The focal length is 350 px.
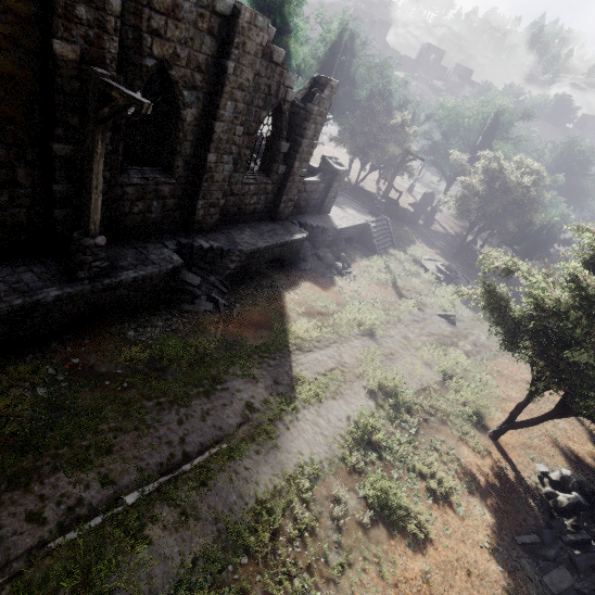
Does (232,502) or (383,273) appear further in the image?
(383,273)

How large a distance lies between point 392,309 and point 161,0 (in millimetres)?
14796

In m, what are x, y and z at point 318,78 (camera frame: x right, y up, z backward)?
(0.88, 9.53, -15.19)

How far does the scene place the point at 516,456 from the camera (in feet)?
39.5

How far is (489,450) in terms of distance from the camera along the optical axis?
1176 centimetres

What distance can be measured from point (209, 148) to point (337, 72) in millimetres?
29861

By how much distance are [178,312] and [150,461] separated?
5.23 meters

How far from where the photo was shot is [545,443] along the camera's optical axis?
43.9 feet

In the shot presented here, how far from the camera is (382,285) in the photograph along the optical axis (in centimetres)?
2002

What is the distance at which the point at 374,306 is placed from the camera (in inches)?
685

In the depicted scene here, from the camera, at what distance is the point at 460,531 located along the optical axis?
341 inches

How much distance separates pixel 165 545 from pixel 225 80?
11607 mm

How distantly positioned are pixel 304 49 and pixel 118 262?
2884 cm

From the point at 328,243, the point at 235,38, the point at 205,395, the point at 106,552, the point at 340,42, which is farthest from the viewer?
the point at 340,42

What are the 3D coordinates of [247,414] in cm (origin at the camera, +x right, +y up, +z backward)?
(-133, -301, -893)

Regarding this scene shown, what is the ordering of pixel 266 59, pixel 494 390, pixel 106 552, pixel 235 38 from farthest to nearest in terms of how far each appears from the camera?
pixel 494 390 > pixel 266 59 > pixel 235 38 > pixel 106 552

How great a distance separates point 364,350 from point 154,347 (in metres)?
7.64

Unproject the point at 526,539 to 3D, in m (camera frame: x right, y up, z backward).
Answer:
(5.86, -6.21, -9.14)

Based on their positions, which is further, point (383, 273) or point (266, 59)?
point (383, 273)

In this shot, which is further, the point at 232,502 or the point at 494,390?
the point at 494,390

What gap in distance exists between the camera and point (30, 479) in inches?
232

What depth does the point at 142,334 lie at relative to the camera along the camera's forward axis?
9791mm

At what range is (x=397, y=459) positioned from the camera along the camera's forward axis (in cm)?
973
